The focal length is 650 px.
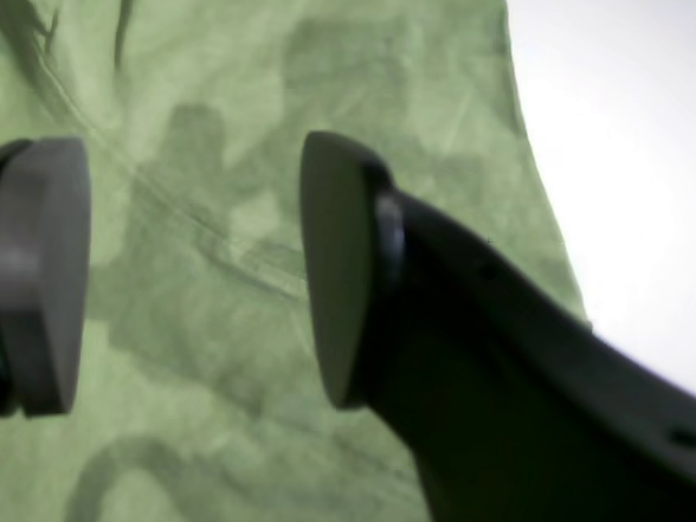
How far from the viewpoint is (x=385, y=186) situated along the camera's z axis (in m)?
0.093

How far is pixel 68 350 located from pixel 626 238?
0.693 feet

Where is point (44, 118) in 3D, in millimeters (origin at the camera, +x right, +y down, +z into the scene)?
(-99, -47, 196)

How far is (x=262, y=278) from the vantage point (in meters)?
0.213

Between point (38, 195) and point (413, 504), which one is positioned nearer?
point (38, 195)

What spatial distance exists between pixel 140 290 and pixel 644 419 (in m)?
0.167

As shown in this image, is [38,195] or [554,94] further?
[554,94]

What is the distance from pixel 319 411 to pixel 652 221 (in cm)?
13.5

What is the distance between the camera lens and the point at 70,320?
0.315 feet

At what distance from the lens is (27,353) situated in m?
0.083

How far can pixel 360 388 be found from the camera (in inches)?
3.93

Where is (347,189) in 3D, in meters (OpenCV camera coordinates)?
(-0.001, -0.010, 0.097)

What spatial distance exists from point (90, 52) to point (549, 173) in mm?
162

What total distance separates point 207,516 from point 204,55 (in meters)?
0.151

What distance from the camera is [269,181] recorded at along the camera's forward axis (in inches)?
8.41

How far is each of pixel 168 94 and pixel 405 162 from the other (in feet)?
0.268

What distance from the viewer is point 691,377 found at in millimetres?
261

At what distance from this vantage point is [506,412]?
0.243ft

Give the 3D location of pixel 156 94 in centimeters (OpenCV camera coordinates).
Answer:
(-6.2, -5.5, 20.4)

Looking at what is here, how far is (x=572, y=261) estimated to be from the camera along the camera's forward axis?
0.811 ft

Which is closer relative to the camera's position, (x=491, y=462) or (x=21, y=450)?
(x=491, y=462)
